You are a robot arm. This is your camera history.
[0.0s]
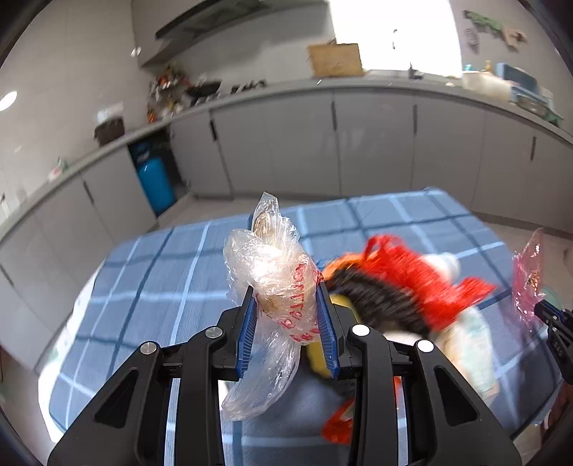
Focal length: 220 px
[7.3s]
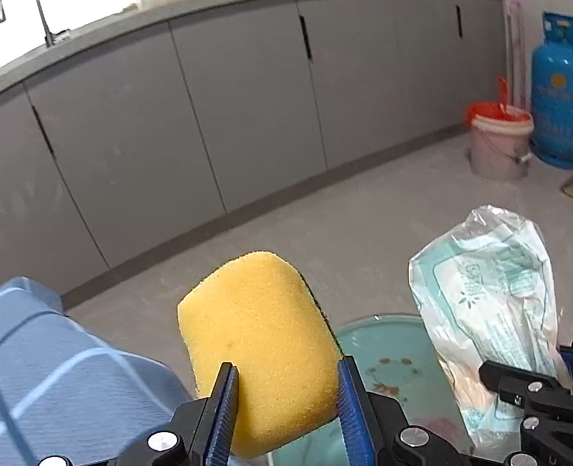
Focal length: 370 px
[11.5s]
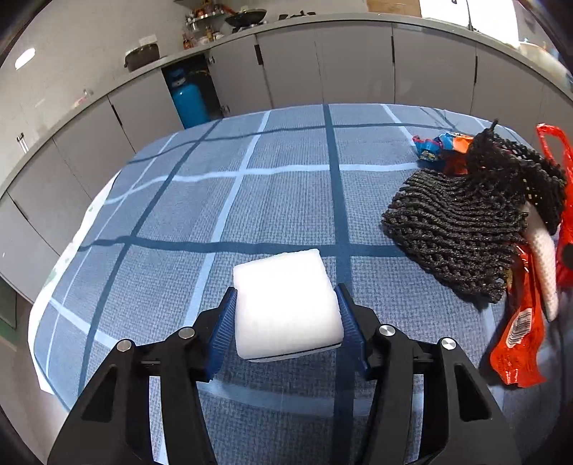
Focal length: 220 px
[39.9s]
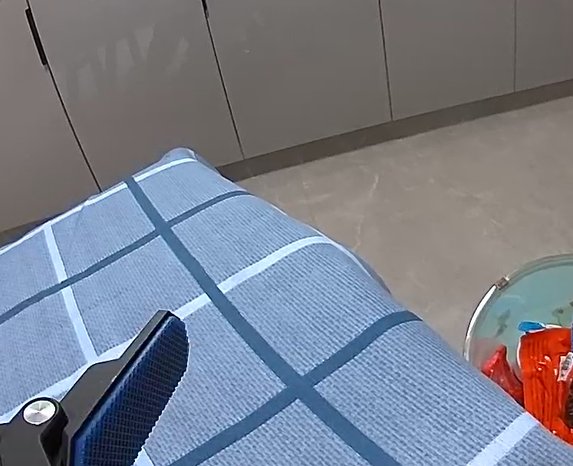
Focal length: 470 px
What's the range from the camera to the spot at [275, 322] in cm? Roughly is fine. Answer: The range from the camera to the spot at [275, 322] is 31 cm.
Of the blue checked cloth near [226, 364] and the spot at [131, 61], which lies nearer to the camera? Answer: Of the blue checked cloth near [226, 364] and the spot at [131, 61], the lower depth value goes to the blue checked cloth near [226, 364].
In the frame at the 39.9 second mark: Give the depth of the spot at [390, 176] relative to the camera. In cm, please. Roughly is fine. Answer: Relative to the camera, the spot at [390, 176] sits at a depth of 122 cm.
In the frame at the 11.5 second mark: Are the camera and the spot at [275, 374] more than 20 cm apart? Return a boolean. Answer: False
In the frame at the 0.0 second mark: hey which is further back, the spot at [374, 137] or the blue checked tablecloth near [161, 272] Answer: Out of the spot at [374, 137] and the blue checked tablecloth near [161, 272], the one further from the camera is the spot at [374, 137].
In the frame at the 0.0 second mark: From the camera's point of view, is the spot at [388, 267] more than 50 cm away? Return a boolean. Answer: False
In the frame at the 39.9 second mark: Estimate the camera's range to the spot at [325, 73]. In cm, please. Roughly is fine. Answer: From where the picture was taken, the spot at [325, 73] is about 116 cm away.
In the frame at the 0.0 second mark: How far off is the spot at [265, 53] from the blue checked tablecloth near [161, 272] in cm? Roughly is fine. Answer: The blue checked tablecloth near [161, 272] and the spot at [265, 53] are 181 cm apart.
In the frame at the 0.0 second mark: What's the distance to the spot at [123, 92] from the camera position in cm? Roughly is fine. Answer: The spot at [123, 92] appears at a camera distance of 131 cm.
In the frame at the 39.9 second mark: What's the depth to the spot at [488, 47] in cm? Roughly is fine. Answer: Seen from the camera, the spot at [488, 47] lies at a depth of 116 cm.
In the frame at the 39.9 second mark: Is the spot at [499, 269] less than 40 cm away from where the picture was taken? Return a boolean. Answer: False
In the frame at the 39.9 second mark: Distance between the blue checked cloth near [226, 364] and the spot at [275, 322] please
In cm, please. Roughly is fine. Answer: A string stretched from the blue checked cloth near [226, 364] to the spot at [275, 322] would measure 4 cm.
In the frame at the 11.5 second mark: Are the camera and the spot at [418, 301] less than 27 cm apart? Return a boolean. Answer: True
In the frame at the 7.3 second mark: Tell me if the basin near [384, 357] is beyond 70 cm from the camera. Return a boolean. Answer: False
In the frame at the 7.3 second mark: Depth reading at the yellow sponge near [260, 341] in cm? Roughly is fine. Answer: The camera sees the yellow sponge near [260, 341] at a depth of 12 cm.
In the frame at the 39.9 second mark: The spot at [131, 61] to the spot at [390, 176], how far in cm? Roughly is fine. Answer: Straight-line distance, the spot at [131, 61] to the spot at [390, 176]: 73 cm.
